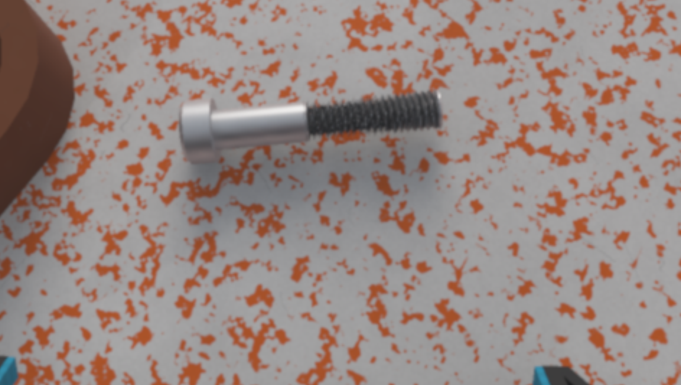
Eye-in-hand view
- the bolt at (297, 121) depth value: 13.7 cm
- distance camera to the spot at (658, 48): 15.0 cm
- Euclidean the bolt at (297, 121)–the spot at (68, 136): 4.9 cm
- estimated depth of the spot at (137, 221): 14.4 cm
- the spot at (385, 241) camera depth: 14.2 cm
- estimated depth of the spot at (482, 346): 13.6 cm
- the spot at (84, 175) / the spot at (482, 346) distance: 8.3 cm
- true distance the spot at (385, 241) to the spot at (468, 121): 2.9 cm
